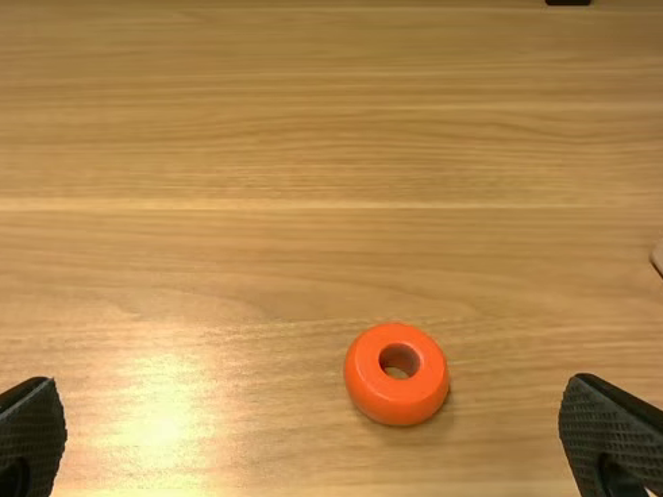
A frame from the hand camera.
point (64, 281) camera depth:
26.1 cm.
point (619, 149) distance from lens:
36.4 cm.
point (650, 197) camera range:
32.9 cm.
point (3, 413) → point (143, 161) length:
28.2 cm.
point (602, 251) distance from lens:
29.6 cm.
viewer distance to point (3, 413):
7.0 cm.
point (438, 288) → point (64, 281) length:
18.9 cm.
